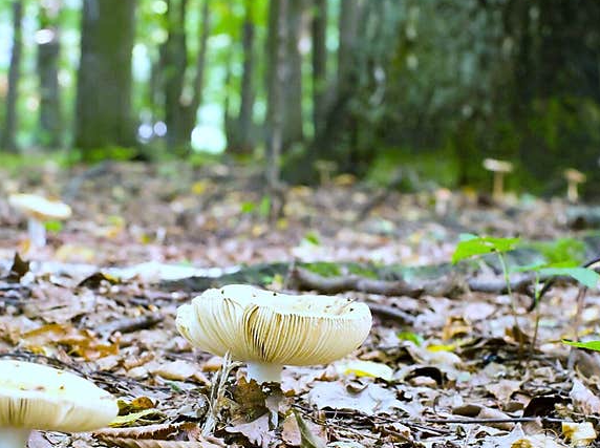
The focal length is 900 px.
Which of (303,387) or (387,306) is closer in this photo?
(303,387)

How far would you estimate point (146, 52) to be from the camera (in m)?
33.8

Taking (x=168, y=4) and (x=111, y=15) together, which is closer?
(x=111, y=15)

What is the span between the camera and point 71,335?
3.58 meters

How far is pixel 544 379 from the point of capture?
11.5 feet

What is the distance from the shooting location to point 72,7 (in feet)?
92.7

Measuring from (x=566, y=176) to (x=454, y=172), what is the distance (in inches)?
42.8

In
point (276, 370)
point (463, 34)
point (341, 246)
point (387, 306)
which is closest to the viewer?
point (276, 370)

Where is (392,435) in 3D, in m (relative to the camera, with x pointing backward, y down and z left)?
(-2.76, 0.65, -0.29)

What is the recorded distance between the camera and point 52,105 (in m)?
25.2

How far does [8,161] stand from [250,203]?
311 inches

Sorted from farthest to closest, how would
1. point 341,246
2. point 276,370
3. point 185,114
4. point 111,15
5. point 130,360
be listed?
point 185,114
point 111,15
point 341,246
point 130,360
point 276,370

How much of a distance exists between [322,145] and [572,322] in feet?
17.9

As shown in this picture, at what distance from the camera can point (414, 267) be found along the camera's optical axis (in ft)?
16.2

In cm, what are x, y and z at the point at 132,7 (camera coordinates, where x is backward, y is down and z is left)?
(-1309, -314, 243)

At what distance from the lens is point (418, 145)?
895cm

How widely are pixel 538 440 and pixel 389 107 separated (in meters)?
6.62

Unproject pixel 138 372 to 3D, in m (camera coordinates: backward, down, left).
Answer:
(-3.29, 0.55, 0.59)

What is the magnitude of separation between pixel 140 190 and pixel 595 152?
465cm

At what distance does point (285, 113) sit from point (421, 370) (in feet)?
38.4

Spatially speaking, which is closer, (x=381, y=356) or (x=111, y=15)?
(x=381, y=356)

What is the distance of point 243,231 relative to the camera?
707 cm

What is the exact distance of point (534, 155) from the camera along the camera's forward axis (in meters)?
8.86
